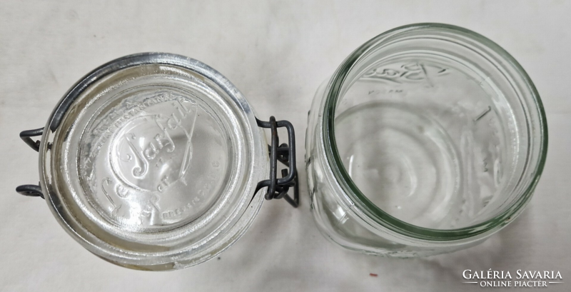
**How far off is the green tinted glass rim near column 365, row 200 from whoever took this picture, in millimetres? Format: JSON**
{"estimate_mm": 165}

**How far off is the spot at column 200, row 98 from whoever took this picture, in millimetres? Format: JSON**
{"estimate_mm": 208}

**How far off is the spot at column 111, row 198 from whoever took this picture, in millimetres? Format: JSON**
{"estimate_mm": 196}

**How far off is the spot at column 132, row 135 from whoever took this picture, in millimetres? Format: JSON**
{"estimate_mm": 209}

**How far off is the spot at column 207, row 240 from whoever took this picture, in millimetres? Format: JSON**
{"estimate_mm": 187}

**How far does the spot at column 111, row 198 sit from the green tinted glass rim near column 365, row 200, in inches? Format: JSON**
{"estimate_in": 4.7}

